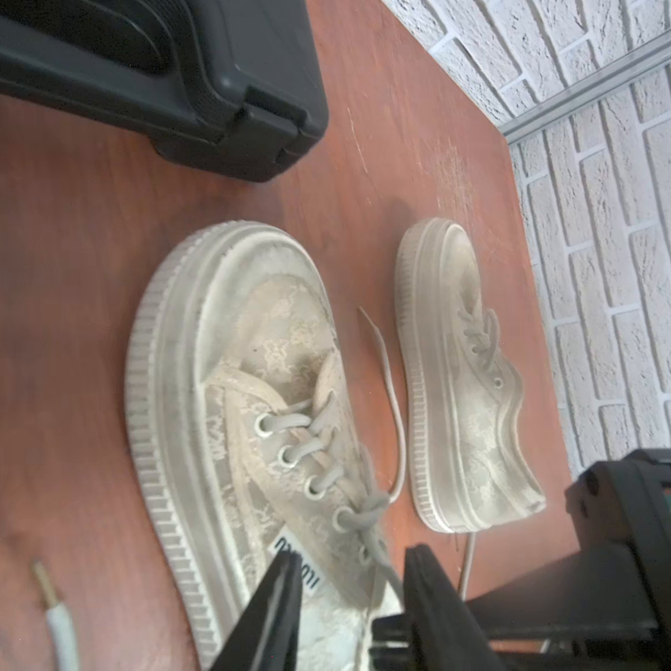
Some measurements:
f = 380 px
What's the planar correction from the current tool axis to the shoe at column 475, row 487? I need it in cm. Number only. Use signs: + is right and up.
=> 8.4, -11.8
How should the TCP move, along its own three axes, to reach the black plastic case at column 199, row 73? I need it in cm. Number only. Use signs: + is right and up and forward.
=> -6.2, 11.1, 11.6
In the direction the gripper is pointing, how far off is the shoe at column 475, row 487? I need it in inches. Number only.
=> 5.3
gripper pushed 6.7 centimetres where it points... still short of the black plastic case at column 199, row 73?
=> Yes.
